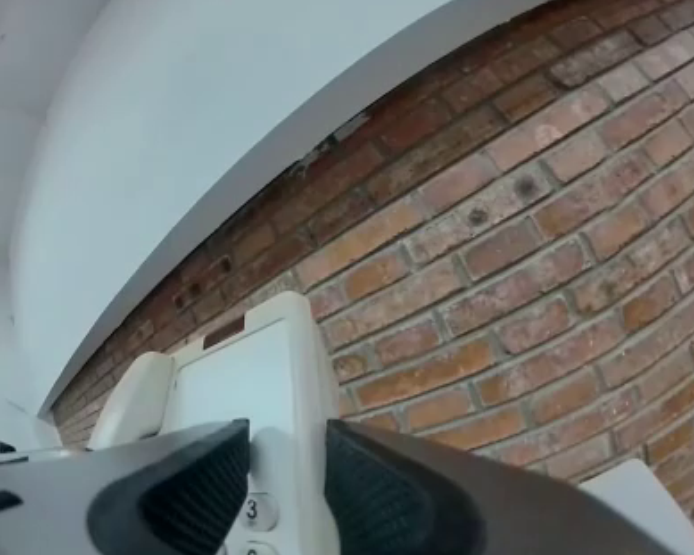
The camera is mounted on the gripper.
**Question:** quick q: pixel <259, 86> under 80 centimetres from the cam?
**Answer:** Yep

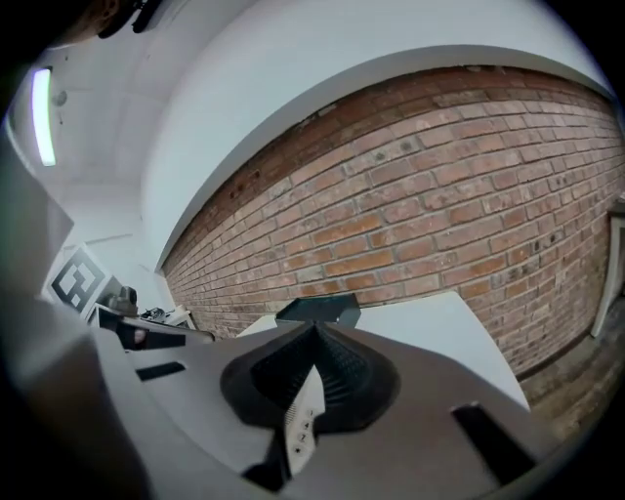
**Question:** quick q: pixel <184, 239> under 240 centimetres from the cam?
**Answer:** Yep

